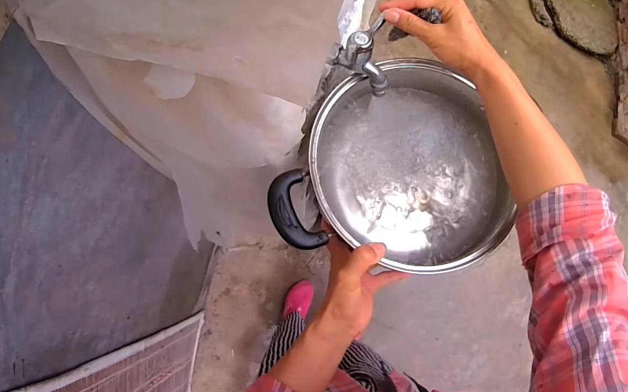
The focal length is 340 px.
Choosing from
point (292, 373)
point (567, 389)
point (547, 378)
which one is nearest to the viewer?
point (567, 389)

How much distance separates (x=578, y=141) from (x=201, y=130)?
2031 mm

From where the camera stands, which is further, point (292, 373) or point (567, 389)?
point (292, 373)

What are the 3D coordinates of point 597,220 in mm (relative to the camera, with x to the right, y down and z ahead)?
(216, 24, 195)

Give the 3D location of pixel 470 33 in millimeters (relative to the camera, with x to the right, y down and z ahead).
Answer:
(146, -160, 277)

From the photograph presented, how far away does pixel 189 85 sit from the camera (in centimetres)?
14.7

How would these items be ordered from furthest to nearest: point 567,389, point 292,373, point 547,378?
point 292,373 → point 547,378 → point 567,389

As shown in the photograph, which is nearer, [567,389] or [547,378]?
[567,389]

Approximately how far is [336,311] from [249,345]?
1.193 metres

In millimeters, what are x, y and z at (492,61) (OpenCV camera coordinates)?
(166, -130, 271)

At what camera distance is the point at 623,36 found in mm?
1428

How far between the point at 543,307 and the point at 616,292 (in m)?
0.069

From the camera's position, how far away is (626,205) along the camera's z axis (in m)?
1.401

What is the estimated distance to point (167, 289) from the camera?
2.860 ft

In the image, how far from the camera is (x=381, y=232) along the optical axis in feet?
1.408

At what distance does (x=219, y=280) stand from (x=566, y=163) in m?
1.325

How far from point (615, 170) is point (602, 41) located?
37.68 inches

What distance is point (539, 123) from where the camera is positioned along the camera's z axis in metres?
0.245

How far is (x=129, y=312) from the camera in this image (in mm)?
674

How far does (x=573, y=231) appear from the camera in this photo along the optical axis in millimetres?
204

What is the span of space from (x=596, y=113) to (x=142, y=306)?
8.013 feet

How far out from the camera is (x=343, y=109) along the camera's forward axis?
1.426ft
